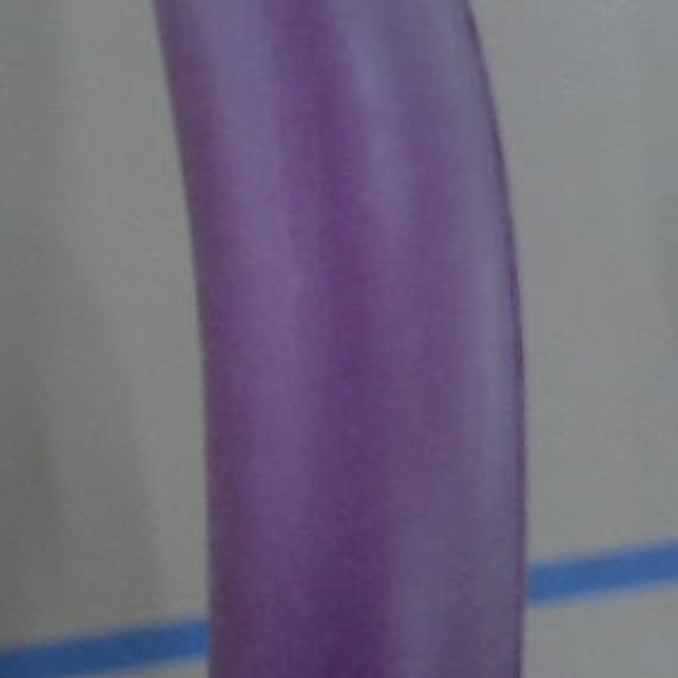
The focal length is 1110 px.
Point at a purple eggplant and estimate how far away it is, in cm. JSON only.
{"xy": [343, 176], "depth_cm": 9.8}
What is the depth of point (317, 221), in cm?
9.9
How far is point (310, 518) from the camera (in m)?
0.102
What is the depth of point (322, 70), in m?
0.099
